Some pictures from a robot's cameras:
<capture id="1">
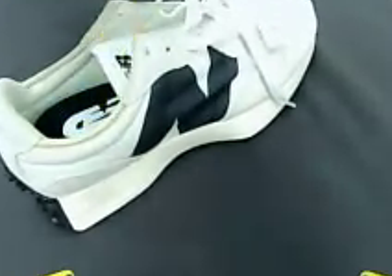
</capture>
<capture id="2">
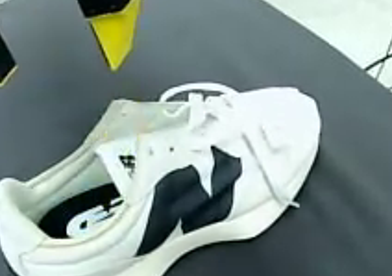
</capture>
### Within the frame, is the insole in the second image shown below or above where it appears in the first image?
below

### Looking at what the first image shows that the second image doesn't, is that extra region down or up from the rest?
down

